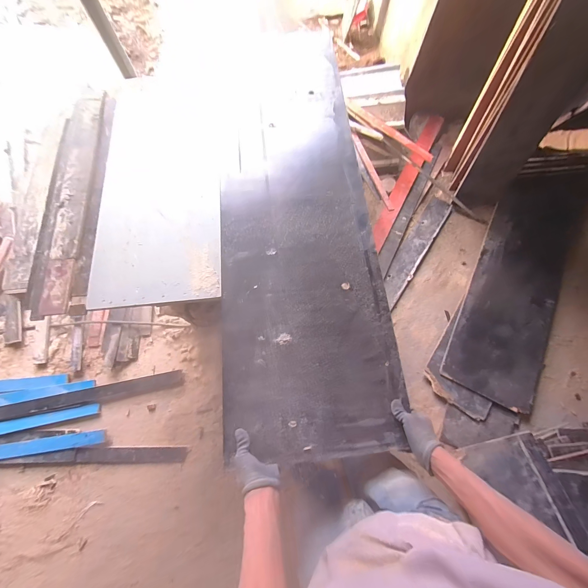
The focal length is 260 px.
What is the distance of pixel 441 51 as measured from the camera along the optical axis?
1546mm

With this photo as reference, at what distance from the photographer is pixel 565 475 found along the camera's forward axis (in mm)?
1154

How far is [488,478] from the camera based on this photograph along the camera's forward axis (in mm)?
1135

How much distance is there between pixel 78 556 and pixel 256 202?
1846 millimetres

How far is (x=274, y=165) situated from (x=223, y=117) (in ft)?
0.91

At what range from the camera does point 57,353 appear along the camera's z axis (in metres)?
1.51

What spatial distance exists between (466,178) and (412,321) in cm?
94.7

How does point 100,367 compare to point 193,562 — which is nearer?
point 193,562

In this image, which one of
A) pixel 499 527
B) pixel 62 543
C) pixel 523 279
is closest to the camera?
pixel 499 527

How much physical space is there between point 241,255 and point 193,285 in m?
0.15

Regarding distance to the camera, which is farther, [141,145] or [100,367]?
[100,367]

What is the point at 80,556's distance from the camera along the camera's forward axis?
125.1 cm

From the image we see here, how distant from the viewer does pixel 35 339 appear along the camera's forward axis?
151.9cm

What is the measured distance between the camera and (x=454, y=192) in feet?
5.65

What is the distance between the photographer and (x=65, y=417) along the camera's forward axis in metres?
1.39

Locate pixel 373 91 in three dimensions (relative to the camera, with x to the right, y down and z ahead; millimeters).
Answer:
(479, -1227, 1577)

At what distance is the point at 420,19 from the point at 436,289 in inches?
60.81

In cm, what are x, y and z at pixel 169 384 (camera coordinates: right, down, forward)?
(-69.4, 50.4, 145.1)

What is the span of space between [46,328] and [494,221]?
282.8cm

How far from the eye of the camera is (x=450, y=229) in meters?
1.69

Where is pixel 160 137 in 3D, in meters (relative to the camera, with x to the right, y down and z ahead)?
(-0.441, -0.519, 0.862)

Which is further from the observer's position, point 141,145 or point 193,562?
point 193,562

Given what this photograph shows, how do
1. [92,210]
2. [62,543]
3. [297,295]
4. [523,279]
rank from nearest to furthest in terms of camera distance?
[297,295] → [92,210] → [62,543] → [523,279]
